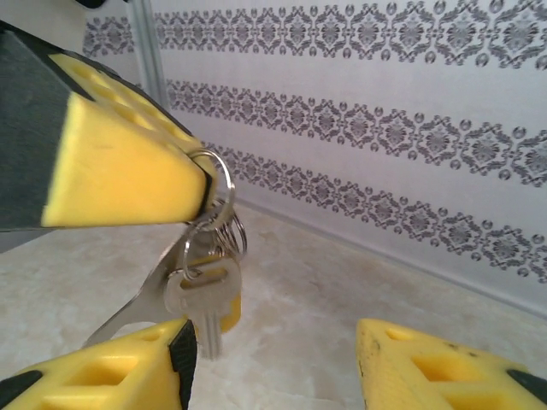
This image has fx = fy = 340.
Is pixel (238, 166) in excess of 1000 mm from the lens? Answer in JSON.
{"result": false}
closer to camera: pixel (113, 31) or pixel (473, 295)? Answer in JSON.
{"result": "pixel (473, 295)"}
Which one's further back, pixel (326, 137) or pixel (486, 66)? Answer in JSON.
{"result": "pixel (326, 137)"}
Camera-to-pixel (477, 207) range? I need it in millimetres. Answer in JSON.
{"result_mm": 468}
